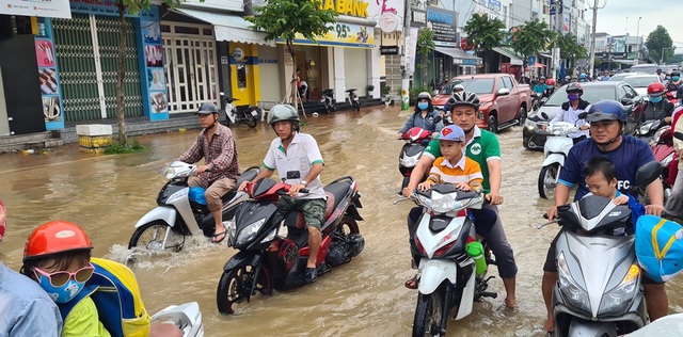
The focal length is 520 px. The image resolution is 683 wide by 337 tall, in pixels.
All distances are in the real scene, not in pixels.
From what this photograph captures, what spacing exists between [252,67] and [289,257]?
15238mm

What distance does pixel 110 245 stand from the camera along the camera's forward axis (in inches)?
234

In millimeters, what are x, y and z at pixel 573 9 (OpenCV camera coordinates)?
(31410, -21590, 70875)

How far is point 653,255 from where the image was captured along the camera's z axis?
8.97 ft

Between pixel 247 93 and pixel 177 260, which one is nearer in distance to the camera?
pixel 177 260

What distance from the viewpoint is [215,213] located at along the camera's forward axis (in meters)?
5.58

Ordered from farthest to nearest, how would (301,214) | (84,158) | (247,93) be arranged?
(247,93)
(84,158)
(301,214)

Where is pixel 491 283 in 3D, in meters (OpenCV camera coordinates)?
(1.35, 1.03, 4.72)

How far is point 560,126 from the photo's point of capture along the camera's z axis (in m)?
7.68

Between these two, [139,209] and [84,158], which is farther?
[84,158]

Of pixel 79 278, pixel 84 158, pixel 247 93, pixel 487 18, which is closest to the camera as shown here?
pixel 79 278

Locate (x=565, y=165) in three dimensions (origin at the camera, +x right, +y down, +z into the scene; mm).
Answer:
(1547, -18, 3623)

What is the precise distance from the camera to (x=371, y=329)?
3979mm

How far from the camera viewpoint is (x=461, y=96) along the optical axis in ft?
13.3

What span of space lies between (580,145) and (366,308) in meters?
2.07

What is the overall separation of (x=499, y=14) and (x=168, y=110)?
3432 centimetres

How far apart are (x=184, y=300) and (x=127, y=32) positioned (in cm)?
1222

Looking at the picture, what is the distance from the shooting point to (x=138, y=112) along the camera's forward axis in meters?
15.4

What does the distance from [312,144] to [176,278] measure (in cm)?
186

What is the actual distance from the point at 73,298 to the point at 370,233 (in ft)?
15.0

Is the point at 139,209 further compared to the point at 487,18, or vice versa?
the point at 487,18

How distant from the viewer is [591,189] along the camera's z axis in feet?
10.8

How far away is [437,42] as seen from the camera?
3228cm
